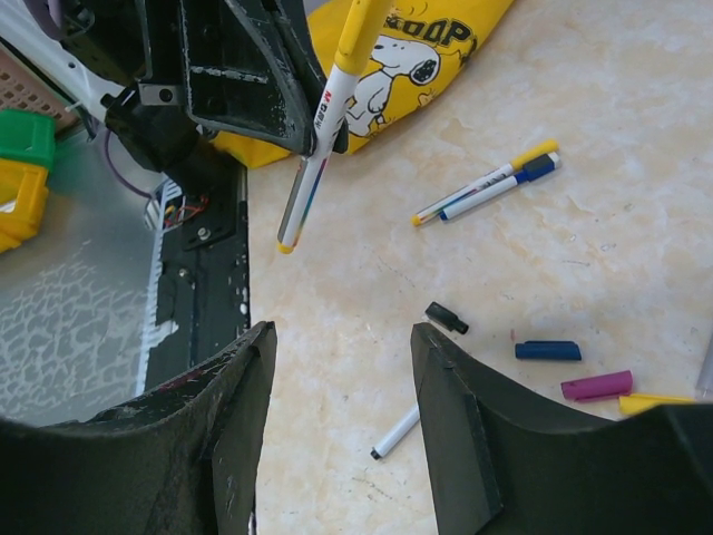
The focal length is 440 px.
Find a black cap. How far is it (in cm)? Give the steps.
Position in the image: (446, 318)
Opposite edges: (428, 308), (467, 331)
Size in the image = √((467 - 428)² + (331 - 308)²) = 45 px
Actual size ≈ 3.5 cm
Distance from the camera = focal length · actual size / size in the image = 440 · 3.5 / 45 = 34.2 cm
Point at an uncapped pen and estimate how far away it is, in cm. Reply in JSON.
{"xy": [398, 433], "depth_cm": 31.1}
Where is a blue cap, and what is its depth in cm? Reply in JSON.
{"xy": [547, 351], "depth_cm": 29.5}
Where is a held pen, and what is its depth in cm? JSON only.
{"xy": [319, 135], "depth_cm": 16.4}
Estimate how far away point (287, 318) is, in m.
0.41
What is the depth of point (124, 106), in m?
0.41
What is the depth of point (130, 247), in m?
0.55
